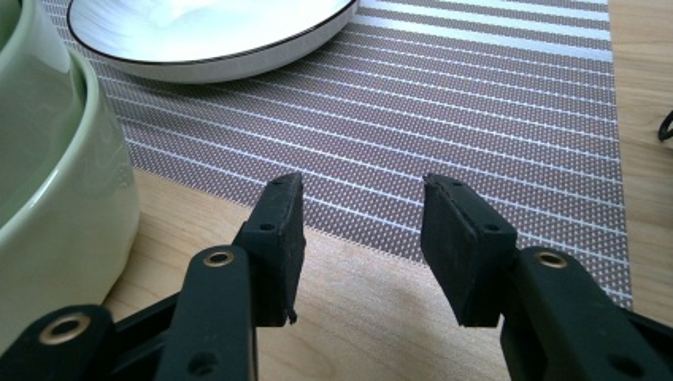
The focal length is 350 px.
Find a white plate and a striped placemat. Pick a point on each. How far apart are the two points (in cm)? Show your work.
White plate: pixel (188, 42), depth ≈ 21.6 cm
Striped placemat: pixel (456, 89), depth ≈ 18.2 cm
Difference in the image plane ≈ 16.2 cm
Depth difference = 21.6 - 18.2 = 3.4 cm
Distance = √(difference in the image plane² + depth difference²) = √(16.2² + 3.4²) = 16.6 cm
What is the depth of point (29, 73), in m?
0.08
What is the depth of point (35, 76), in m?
0.08
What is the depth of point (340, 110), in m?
0.18
